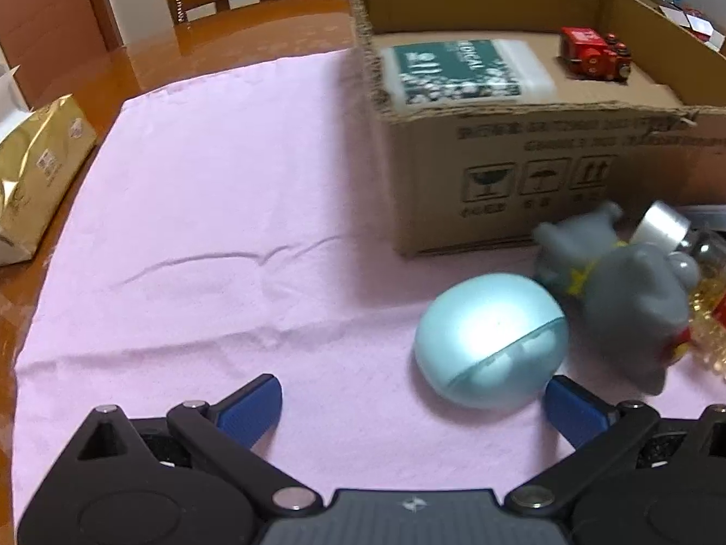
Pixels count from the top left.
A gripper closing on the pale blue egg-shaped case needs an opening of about 5.0 cm.
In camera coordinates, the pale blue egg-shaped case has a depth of 13.0 cm.
